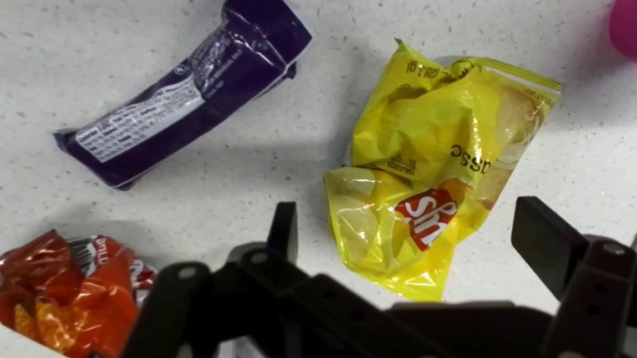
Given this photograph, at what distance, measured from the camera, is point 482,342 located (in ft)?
0.280

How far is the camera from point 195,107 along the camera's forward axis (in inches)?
7.59

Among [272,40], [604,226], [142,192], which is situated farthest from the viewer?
[604,226]

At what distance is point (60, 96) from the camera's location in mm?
215

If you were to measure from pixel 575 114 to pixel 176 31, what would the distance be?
0.248 m

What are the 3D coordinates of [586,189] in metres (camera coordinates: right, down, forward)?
(0.198, 0.008, 0.296)

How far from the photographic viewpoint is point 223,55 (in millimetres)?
187

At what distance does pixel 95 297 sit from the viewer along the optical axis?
214 mm

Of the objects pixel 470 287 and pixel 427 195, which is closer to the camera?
pixel 427 195

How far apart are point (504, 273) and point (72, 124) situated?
32.4cm

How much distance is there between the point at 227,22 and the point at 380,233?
132mm

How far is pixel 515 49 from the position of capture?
0.233 meters

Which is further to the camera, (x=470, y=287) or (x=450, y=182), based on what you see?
(x=470, y=287)

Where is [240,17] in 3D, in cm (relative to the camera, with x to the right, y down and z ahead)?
(-3.6, -7.4, 18.6)

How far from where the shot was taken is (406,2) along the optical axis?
21.2cm

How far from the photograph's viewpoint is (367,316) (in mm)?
86

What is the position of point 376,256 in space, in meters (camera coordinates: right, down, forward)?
(0.032, 0.043, 0.226)

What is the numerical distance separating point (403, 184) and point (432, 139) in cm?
2.8

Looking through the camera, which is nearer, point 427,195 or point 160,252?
point 427,195

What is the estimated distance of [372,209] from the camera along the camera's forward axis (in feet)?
0.725

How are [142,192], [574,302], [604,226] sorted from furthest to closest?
[604,226], [142,192], [574,302]

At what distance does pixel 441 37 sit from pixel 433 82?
3.5cm

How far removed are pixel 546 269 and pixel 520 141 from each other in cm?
8.8
